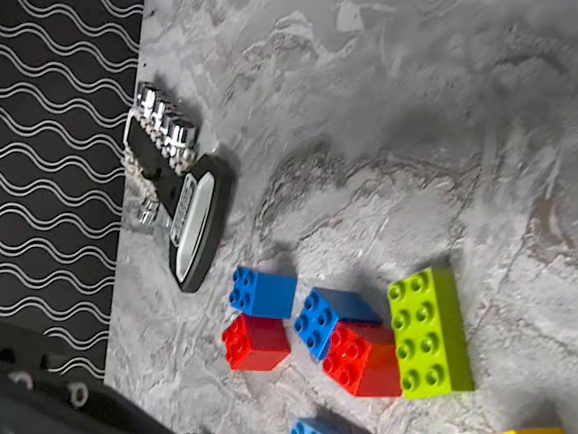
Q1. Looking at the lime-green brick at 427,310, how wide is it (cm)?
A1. 4 cm

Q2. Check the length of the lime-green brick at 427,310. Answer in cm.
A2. 6 cm

